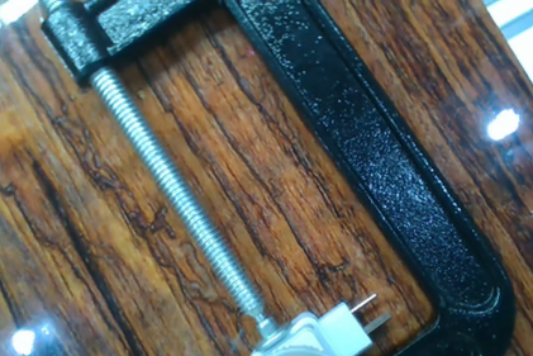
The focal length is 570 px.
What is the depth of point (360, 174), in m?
0.317
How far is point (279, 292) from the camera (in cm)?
33.3
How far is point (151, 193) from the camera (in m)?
0.334
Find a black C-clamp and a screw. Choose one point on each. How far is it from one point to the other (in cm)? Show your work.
Black C-clamp: at (95, 29), depth ≈ 31.1 cm
Screw: at (106, 82), depth ≈ 31.3 cm
Offset in the image plane ≈ 2.9 cm
Depth offset = 31.3 - 31.1 = 0.2 cm
Straight-line distance = sqrt(offset in the image plane^2 + depth offset^2) = sqrt(2.9^2 + 0.2^2) = 2.9 cm
